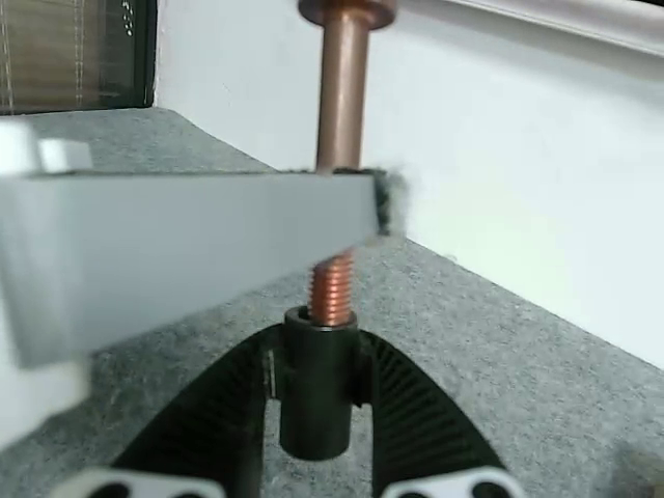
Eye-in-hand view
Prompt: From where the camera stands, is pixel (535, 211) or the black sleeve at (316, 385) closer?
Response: The black sleeve at (316, 385).

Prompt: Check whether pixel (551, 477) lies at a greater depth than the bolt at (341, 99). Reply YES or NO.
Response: YES.

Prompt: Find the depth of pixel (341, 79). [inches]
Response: 4.1 inches.

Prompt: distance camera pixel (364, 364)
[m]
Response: 0.119 metres.

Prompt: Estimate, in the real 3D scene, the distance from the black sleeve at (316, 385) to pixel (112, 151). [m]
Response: 0.534 metres.

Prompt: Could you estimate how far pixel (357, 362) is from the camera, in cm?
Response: 12.1 centimetres.

